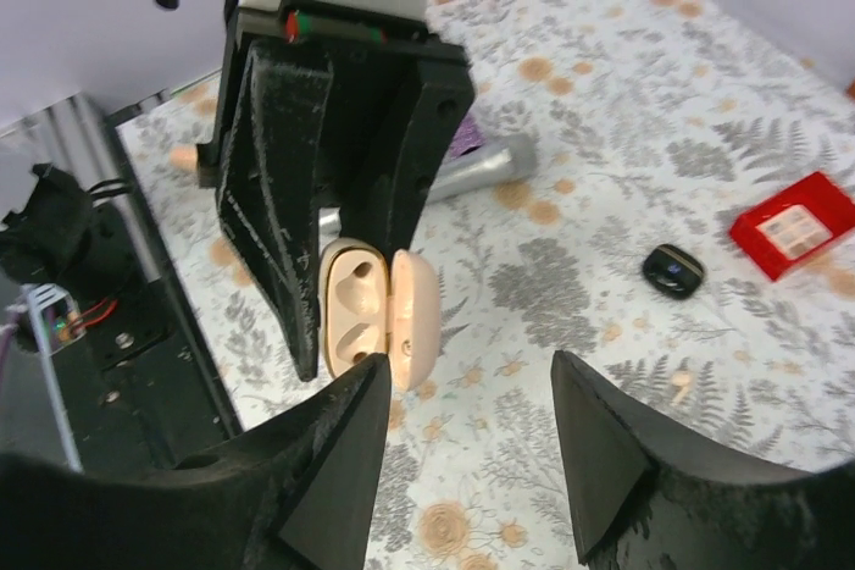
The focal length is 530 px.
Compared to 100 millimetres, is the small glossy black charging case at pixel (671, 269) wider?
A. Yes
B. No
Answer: B
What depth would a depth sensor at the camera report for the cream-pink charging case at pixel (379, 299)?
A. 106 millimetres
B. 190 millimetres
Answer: B
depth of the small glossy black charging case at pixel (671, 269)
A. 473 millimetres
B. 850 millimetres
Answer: A
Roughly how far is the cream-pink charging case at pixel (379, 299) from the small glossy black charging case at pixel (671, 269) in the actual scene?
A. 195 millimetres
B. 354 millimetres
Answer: B
